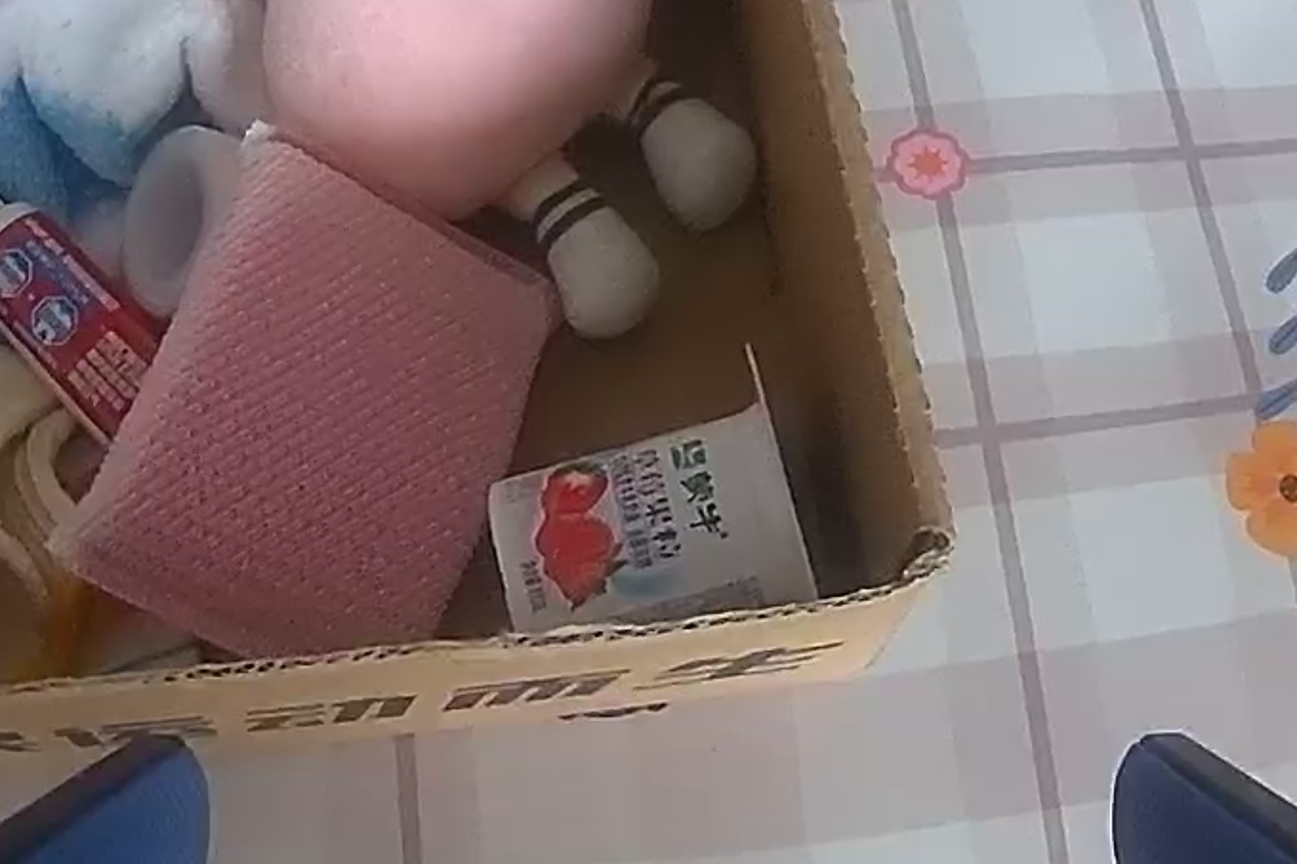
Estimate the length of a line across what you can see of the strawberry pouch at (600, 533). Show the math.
Actual size: about 5.8 cm
Endpoints: (499, 562), (785, 482)
Size in the image = sqrt((785 - 499)^2 + (562 - 482)^2) = 297 px
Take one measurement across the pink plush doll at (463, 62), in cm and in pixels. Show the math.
Actual size: about 8.8 cm
Endpoints: (272, 101), (646, 26)
Size in the image = sqrt((646 - 272)^2 + (101 - 26)^2) = 381 px
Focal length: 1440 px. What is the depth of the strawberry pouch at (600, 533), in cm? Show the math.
Distance from the camera = focal length * actual size / size in the image = 1440 * 5.8 / 297 = 28.1 cm
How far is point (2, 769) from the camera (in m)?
0.30
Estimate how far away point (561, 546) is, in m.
0.28
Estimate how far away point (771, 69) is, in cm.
31.1
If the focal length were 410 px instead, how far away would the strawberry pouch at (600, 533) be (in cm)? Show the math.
Distance from the camera = focal length * actual size / size in the image = 410 * 5.8 / 297 = 8.0 cm
